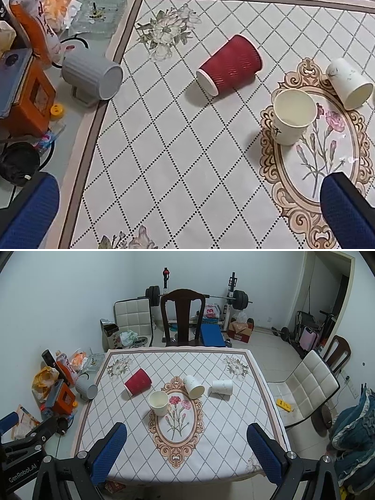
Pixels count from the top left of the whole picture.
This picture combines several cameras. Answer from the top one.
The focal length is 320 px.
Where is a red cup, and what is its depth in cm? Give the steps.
Pixel: (229, 67)
Edge pixels: (213, 53), (243, 86)
Apparent size = √((243 − 213)² + (86 − 53)²) = 45 px
Actual size ≈ 8.6 cm
Distance = focal length × actual size / apparent size = 320 × 8.6 / 45 = 61.2 cm
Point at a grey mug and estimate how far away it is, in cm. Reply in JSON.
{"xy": [91, 77], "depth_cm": 58.5}
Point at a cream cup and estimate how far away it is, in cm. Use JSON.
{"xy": [293, 116], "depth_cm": 49.6}
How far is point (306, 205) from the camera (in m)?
0.473
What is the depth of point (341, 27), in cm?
72.2
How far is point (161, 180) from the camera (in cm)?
52.4
